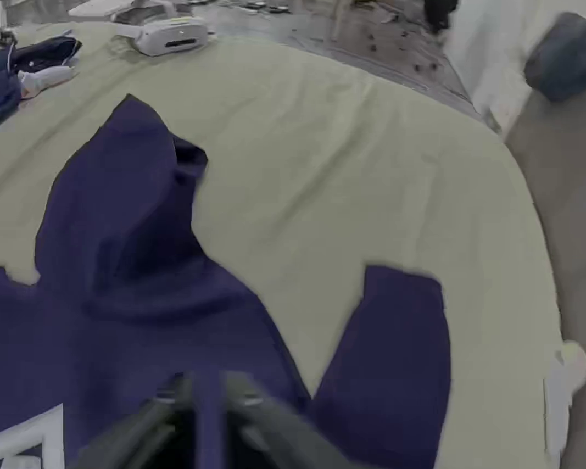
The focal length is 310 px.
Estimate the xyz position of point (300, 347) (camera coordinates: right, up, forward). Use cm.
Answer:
(1.0, -9.7, 26.0)

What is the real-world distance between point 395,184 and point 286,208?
178 millimetres

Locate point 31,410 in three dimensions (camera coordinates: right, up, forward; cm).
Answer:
(-18.2, -13.3, 14.6)

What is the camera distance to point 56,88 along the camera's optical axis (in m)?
0.427

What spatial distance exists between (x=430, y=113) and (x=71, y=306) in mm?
746

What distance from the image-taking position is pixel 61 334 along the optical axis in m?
0.189

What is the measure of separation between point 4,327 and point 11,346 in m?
0.024

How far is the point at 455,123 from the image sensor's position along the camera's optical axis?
25.81 inches

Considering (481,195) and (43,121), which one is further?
(481,195)

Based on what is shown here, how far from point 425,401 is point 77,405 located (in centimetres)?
29.1

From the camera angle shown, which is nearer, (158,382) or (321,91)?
(158,382)

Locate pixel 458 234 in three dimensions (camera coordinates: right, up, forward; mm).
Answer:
(233, 0, 405)

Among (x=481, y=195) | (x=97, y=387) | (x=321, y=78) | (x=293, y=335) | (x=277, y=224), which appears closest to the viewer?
(x=97, y=387)

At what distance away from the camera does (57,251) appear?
0.237 m

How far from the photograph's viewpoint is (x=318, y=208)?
365mm

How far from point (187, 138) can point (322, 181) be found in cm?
19.0

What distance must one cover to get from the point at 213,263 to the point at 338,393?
0.532 feet

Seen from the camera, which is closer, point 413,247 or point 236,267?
point 236,267

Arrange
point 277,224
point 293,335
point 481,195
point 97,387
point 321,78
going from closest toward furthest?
1. point 97,387
2. point 293,335
3. point 277,224
4. point 481,195
5. point 321,78

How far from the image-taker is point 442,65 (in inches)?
95.64

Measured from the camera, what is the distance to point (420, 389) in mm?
257

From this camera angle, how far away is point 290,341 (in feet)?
0.856

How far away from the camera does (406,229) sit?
0.381m
